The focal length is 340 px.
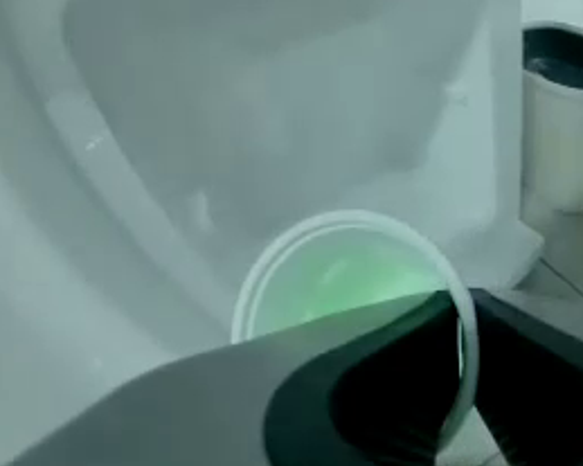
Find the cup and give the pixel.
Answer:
[327,278]

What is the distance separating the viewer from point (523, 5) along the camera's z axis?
17.48 inches

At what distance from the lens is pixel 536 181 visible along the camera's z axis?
1.141 feet

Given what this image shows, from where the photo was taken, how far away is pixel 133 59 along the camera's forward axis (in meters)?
0.181

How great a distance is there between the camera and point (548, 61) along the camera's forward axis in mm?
359

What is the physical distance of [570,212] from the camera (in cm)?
33.3

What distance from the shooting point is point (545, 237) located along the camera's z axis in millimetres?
338
